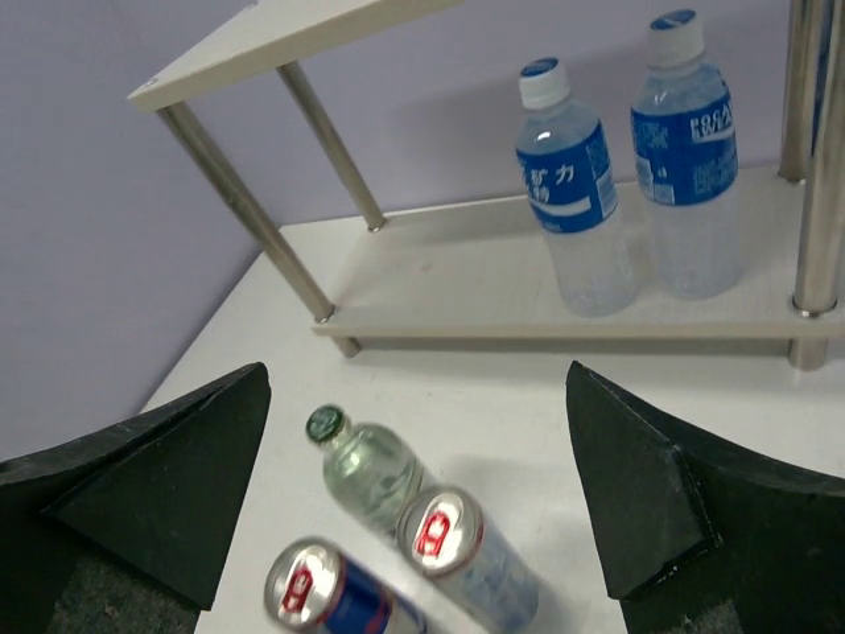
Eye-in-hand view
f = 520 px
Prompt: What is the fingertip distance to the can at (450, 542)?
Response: approx. 17.6 cm

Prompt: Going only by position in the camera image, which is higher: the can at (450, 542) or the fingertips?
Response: the fingertips

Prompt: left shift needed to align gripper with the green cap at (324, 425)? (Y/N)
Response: Y

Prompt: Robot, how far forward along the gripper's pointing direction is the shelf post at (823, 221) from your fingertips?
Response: approx. 16.7 cm

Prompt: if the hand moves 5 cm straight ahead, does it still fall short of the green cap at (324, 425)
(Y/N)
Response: Y

